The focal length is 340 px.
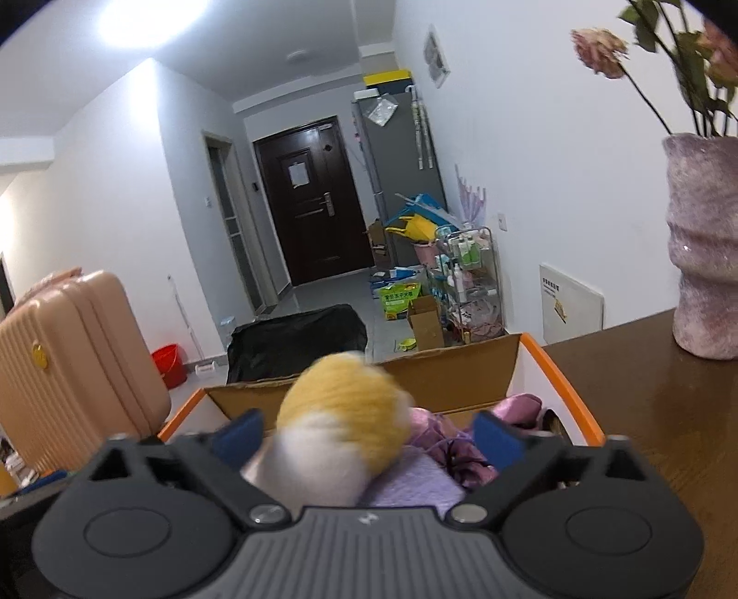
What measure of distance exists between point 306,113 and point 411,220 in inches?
104.62

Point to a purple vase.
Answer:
(706, 249)

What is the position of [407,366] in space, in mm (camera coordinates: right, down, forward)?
(33, 30, 303)

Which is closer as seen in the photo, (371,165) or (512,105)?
(512,105)

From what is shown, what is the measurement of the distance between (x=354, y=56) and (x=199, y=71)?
1755mm

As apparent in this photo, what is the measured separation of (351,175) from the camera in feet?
13.428

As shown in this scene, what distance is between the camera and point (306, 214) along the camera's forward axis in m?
4.297

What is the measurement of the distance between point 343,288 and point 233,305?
1.511 meters

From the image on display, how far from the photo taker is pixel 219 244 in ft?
9.263

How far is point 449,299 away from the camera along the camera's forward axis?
201.0 cm

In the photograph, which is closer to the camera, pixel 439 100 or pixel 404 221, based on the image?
pixel 439 100

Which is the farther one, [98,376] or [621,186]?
[621,186]

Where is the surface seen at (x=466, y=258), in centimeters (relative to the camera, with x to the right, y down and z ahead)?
(47.9, -36.8, 164.1)

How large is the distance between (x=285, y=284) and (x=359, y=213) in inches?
53.39

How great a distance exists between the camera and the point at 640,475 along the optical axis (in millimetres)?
61

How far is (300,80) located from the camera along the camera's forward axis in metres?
3.343

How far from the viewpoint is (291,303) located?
13.438 feet

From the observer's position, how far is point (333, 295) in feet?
12.957
